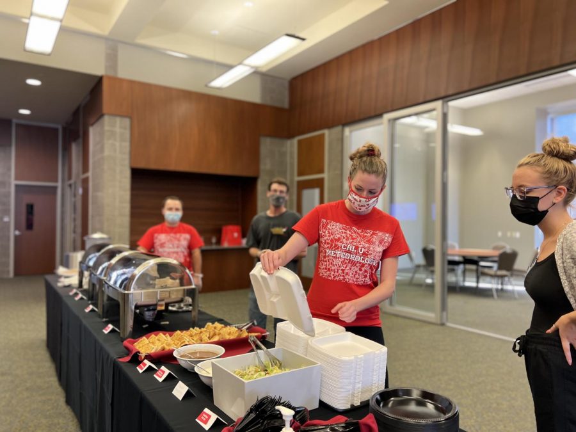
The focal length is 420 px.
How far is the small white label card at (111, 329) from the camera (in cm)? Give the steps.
Endpoints: (102, 331), (118, 329)
True size: about 8.6 cm
Size in pixels = sqrt((118 - 102)^2 + (331 - 329)^2) = 16 px
Distance = focal length * true size / size in pixels = 420 * 8.6 / 16 = 225.8 cm
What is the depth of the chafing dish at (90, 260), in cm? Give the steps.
Endpoints: (105, 242), (78, 288)
True size: about 44.6 cm
Size in pixels = sqrt((105 - 78)^2 + (288 - 242)^2) = 53 px
Distance = focal length * true size / size in pixels = 420 * 44.6 / 53 = 353.4 cm
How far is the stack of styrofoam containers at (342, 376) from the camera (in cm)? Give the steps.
Endpoints: (306, 354), (387, 354)
True size: about 24.6 cm
Size in pixels = 387 - 306 = 81 px
Distance = focal length * true size / size in pixels = 420 * 24.6 / 81 = 127.6 cm
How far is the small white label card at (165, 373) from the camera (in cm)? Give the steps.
Endpoints: (163, 365), (174, 377)
True size: about 6.1 cm
Size in pixels = sqrt((174 - 163)^2 + (377 - 365)^2) = 16 px
Distance = focal length * true size / size in pixels = 420 * 6.1 / 16 = 160.1 cm
